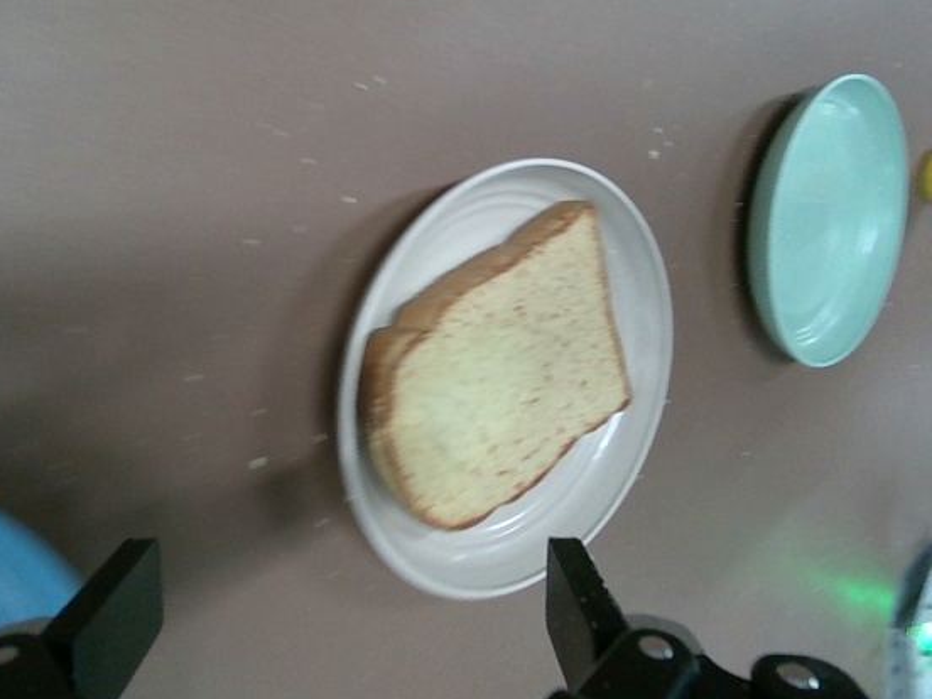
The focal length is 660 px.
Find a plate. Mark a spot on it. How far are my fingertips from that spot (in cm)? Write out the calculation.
Where the fingertips would meet: at (356, 552), depth ≈ 16.4 cm
Plate: at (487, 559), depth ≈ 31.3 cm
Ahead = object depth − fingertip depth = 31.3 − 16.4 = 14.9 cm
Right of the fingertips ≈ 5.3 cm
Down from the fingertips ≈ 6.0 cm
Distance = √(ahead² + right² + down²) = √(14.9² + 5.3² + 6.0²) = 16.9 cm
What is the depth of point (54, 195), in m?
0.202
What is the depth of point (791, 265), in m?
0.448
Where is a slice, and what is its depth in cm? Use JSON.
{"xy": [498, 365], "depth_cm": 29.2}
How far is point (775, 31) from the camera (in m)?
0.410
